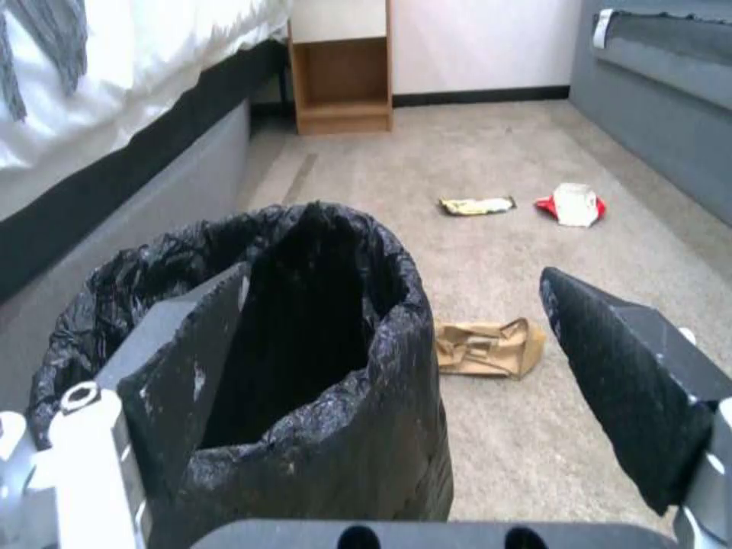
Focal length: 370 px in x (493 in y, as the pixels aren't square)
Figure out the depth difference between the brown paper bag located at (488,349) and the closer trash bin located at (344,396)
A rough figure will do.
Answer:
approx. 39 centimeters
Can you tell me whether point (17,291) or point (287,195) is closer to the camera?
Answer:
point (17,291)
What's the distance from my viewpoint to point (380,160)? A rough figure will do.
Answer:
approx. 129 centimeters
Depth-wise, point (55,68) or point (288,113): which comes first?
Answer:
point (55,68)
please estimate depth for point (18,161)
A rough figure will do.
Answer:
approx. 40 centimeters
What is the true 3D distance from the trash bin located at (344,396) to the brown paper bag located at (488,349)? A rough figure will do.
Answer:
approx. 44 centimeters
